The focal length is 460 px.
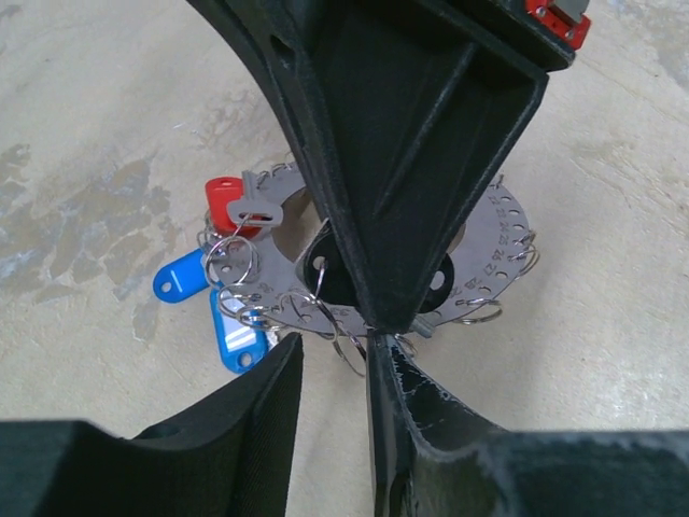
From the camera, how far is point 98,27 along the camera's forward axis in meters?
0.351

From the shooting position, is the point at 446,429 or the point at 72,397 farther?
the point at 72,397

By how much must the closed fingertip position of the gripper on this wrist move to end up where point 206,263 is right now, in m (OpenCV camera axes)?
(-0.053, -0.024, 0.037)

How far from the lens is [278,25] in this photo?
9.7cm

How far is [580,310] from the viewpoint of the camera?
0.694ft

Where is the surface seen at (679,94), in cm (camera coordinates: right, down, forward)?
(20.1, -9.8, 26.6)

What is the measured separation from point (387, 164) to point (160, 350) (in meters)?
0.159

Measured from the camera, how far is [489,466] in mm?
34

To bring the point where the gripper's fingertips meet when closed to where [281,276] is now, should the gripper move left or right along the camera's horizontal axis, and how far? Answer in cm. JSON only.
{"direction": "left", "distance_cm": 2.2}

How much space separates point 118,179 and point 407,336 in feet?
0.633

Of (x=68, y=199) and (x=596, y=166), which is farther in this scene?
(x=68, y=199)

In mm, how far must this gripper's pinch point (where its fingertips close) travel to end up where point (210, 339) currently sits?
99

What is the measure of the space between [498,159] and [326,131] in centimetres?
4.7

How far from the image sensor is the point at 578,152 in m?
0.254

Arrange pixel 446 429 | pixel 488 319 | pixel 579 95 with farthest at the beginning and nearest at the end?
pixel 579 95 > pixel 488 319 > pixel 446 429

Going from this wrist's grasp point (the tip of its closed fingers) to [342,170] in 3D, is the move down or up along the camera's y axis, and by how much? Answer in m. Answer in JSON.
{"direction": "up", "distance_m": 0.048}

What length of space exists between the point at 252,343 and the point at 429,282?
0.111m

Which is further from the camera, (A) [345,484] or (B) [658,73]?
(B) [658,73]

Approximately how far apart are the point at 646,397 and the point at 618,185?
113mm

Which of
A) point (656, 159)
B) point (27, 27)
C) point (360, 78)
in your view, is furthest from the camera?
point (27, 27)

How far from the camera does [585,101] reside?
0.271 metres

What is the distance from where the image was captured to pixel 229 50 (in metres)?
0.324

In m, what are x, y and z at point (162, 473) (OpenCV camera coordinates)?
(-0.018, 0.021, 0.046)

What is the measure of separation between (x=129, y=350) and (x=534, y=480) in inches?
8.98

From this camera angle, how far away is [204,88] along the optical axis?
0.308m

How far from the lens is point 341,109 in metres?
0.113

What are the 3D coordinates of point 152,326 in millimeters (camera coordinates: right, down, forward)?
(-94, 34, 230)
